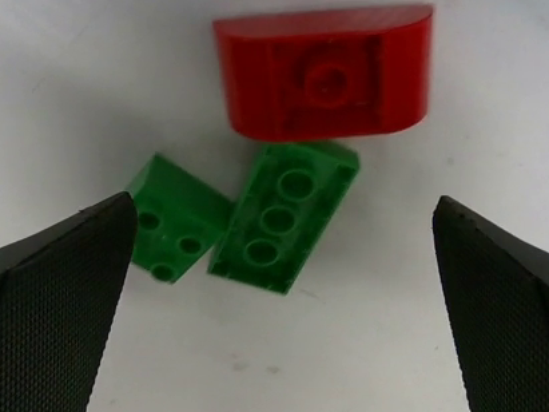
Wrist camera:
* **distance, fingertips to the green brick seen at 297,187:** 1 inch
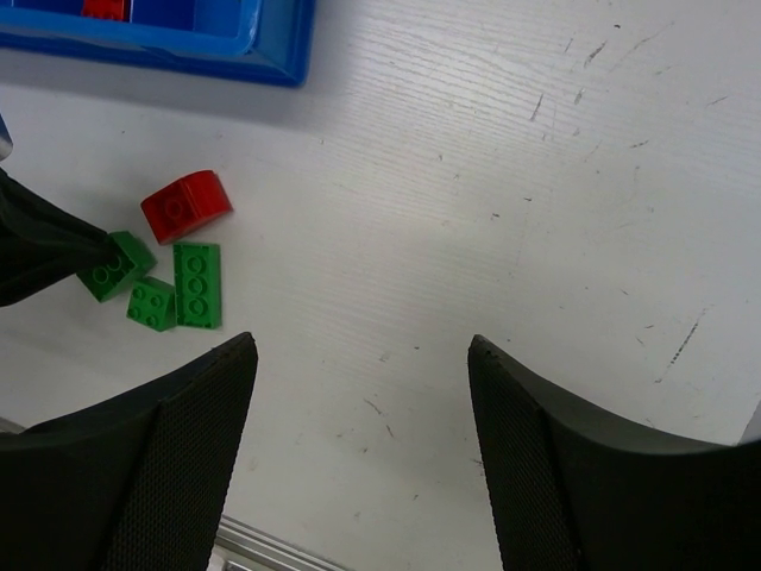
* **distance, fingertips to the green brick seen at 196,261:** 10 inches
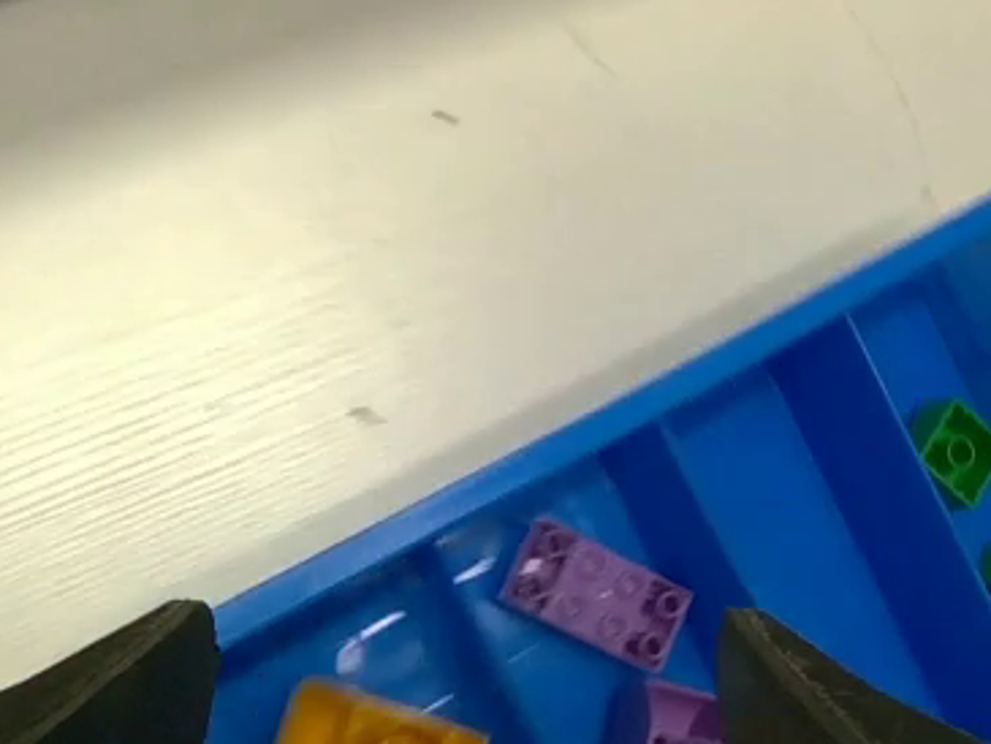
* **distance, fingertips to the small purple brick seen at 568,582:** 9 inches
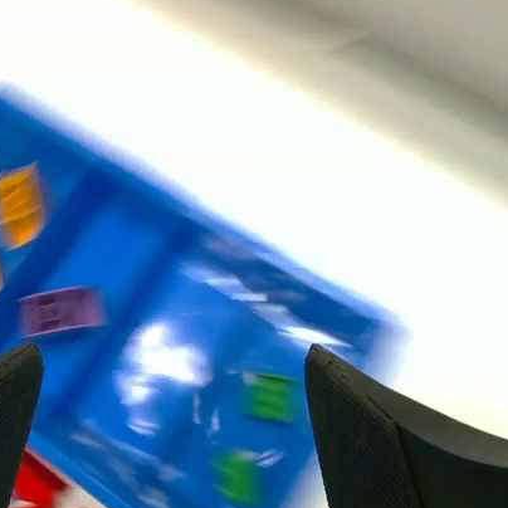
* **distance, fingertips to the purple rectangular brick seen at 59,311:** 9 inches
